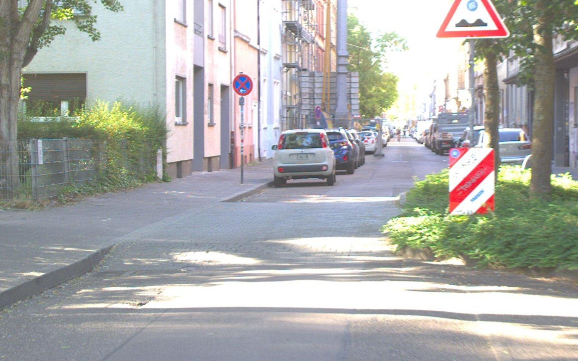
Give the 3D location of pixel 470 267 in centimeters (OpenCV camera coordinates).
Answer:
(200, 95, 1452)

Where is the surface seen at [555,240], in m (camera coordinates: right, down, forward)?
(2.76, 0.62, 13.66)

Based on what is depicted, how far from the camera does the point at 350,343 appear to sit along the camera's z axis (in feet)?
31.5

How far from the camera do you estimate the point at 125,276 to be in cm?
1497

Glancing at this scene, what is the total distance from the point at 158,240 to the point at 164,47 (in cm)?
1747

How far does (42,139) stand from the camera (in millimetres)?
26626

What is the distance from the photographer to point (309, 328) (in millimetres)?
10324

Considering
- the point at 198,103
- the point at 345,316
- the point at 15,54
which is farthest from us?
the point at 198,103

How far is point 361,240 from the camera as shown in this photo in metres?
16.9

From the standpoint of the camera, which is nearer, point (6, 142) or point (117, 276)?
point (117, 276)

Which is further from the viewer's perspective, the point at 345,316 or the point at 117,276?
the point at 117,276

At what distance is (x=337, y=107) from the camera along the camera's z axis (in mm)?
68981

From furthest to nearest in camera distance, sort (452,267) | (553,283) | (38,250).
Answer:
(38,250)
(452,267)
(553,283)

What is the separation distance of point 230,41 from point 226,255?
28.3 metres

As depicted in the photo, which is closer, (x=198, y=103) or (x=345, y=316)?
(x=345, y=316)

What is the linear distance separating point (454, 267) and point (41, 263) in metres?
4.57

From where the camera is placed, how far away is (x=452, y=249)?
1459 centimetres

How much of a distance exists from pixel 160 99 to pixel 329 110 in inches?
1004

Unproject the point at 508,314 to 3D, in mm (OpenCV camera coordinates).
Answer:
(1842, 1114, 11075)

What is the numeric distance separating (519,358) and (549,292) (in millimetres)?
3776

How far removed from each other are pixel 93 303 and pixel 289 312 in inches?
86.2

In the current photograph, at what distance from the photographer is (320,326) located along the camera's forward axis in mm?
10430

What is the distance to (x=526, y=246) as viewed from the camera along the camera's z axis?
45.5 ft
